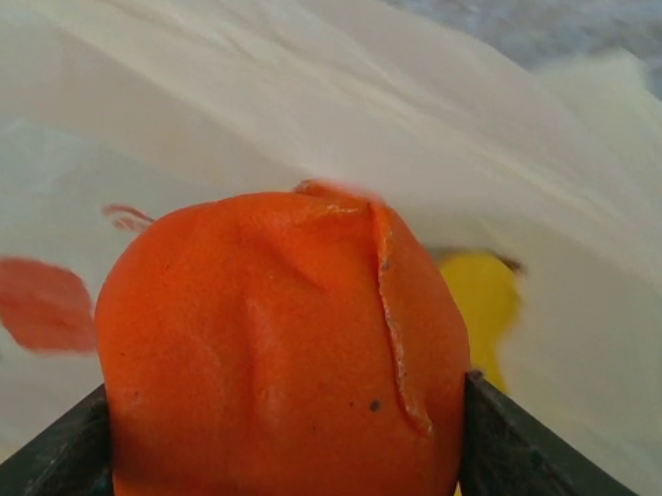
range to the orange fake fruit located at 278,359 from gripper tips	22 millimetres.
